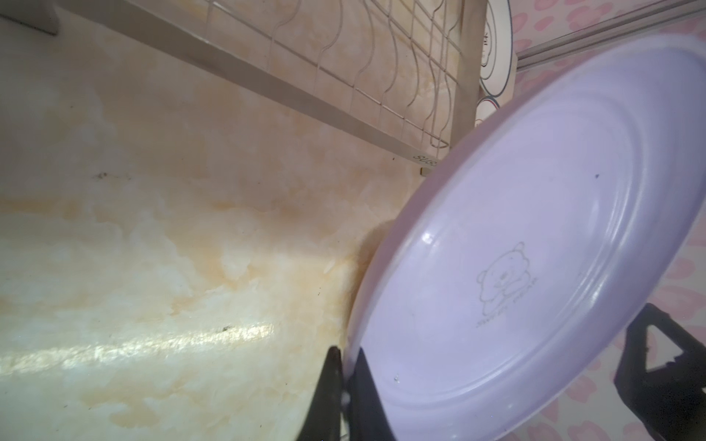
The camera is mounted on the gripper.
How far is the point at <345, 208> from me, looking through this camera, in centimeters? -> about 27.4 cm
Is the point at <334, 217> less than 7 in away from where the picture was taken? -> no
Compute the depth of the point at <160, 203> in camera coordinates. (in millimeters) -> about 166 mm
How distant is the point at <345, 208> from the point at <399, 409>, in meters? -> about 0.178 m
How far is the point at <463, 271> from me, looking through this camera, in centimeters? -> about 11.5 cm
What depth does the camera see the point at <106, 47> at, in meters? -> about 0.145 m
